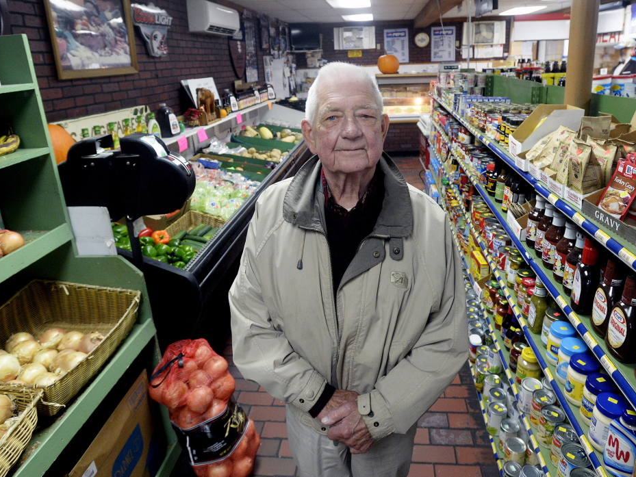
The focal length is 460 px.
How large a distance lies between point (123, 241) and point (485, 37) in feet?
36.4

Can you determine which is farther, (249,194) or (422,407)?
(249,194)

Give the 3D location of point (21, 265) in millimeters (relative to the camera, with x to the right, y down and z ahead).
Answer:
(-1279, 118, 1995)

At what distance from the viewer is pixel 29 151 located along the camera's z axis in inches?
80.7

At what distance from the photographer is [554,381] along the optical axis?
6.77 ft

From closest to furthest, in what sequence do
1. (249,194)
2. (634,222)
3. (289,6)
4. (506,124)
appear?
1. (634,222)
2. (506,124)
3. (249,194)
4. (289,6)

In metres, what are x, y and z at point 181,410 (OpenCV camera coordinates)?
(-0.71, 0.90, 2.41)

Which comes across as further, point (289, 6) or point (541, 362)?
point (289, 6)

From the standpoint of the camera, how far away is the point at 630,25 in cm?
1036

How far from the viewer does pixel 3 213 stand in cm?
232

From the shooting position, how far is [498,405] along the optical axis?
2866mm

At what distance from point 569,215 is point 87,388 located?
7.14 ft

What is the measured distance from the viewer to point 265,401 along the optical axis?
3.33 metres

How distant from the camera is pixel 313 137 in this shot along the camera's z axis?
171cm

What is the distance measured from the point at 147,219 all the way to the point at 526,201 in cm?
280

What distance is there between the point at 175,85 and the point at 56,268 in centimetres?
382

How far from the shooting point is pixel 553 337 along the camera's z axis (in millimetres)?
2105

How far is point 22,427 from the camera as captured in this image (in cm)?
164

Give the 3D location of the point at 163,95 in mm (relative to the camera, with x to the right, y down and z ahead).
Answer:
(-1779, -1654, 5316)

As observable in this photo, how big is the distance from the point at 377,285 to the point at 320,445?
0.79 meters

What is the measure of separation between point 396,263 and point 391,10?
29.4ft

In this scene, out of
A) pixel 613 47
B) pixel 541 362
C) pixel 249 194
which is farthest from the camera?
pixel 613 47

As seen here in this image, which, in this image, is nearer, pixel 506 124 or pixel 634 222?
pixel 634 222
